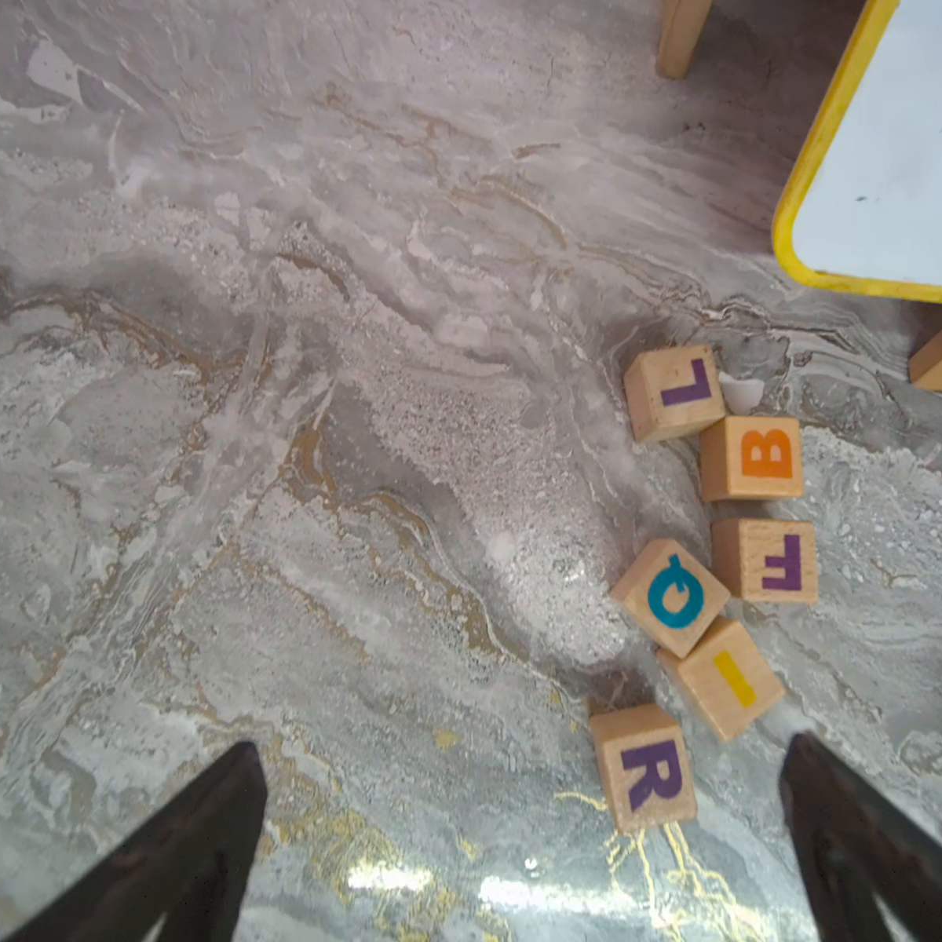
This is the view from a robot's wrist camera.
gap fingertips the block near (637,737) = 4.3 in
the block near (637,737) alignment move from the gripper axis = right by 1.6 in and down by 3.1 in
